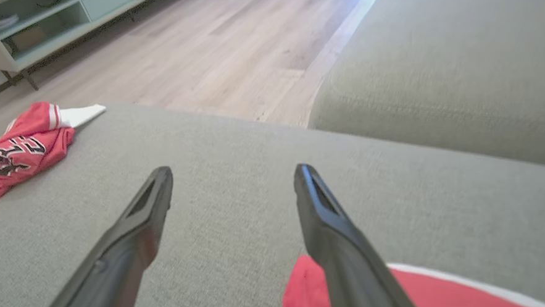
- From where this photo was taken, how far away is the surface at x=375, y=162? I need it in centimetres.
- 31.9 centimetres or so.
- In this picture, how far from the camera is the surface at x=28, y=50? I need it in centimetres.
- 162.6 centimetres or so.
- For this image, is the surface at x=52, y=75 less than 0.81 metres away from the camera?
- no
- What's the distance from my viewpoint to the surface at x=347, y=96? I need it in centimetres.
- The depth is 48.6 centimetres.
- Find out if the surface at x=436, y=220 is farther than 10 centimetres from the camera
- yes
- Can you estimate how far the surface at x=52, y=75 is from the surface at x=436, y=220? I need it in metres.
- Roughly 2.200 metres.
